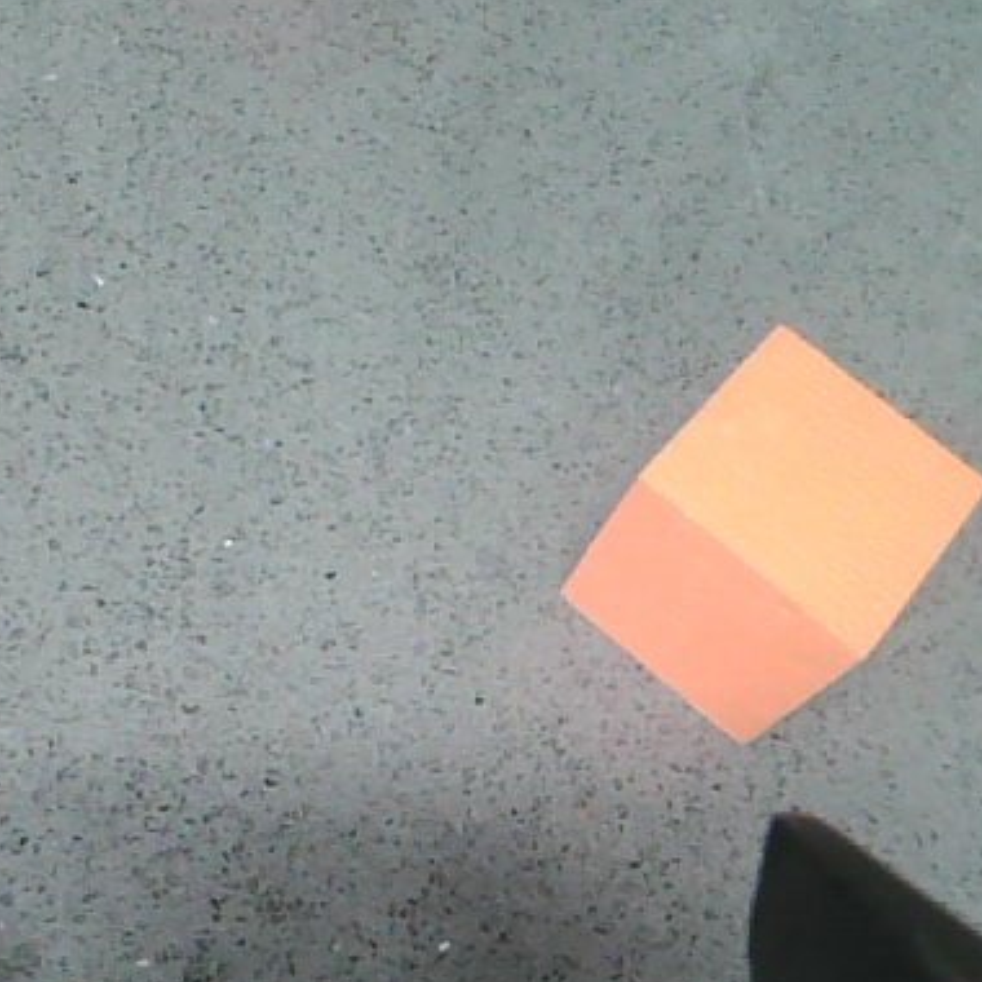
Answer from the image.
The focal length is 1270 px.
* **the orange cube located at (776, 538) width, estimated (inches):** 2.3
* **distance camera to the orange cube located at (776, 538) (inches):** 10.8
